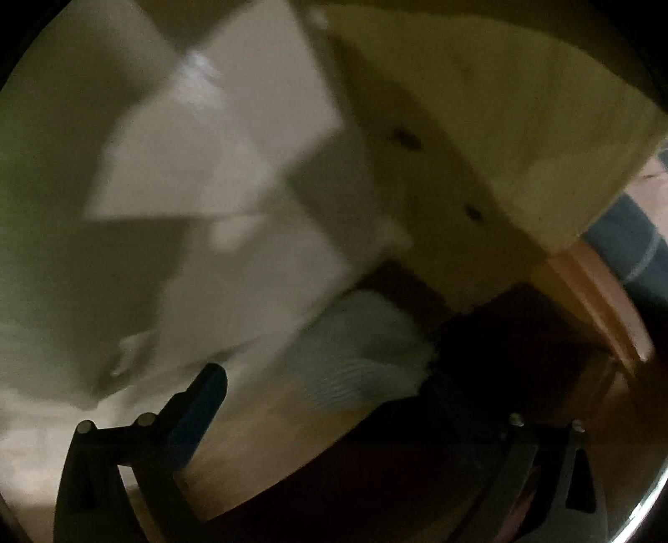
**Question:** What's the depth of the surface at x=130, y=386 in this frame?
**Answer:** Its depth is about 9 centimetres.

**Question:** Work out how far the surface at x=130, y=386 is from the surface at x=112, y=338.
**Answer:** It's about 4 centimetres.

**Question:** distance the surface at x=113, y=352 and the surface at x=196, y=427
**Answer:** It's about 4 centimetres.

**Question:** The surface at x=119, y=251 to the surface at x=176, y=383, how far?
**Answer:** 8 centimetres

